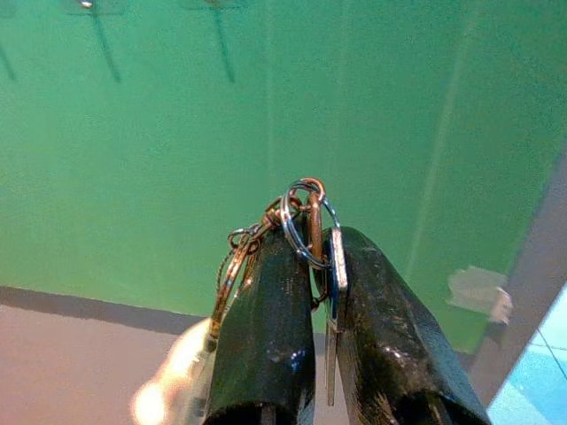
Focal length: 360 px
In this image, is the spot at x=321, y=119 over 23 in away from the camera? No
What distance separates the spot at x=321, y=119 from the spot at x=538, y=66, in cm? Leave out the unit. 14.1
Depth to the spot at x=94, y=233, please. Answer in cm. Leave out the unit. 36.9
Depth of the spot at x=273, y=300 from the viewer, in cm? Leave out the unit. 6.6
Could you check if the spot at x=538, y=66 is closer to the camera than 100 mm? No
